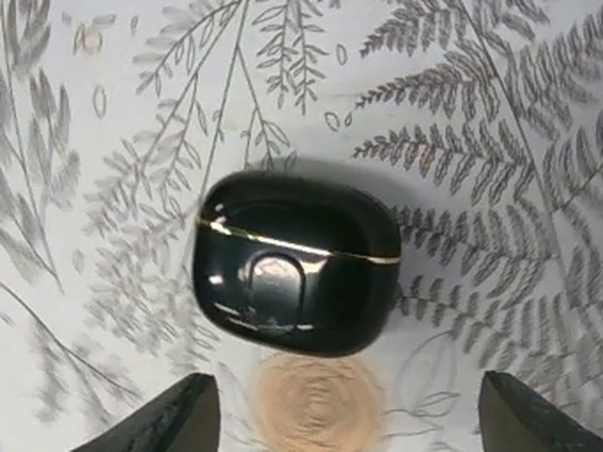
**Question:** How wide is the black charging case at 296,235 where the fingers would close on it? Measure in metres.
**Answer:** 0.052

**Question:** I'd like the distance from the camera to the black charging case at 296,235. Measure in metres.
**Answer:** 0.185

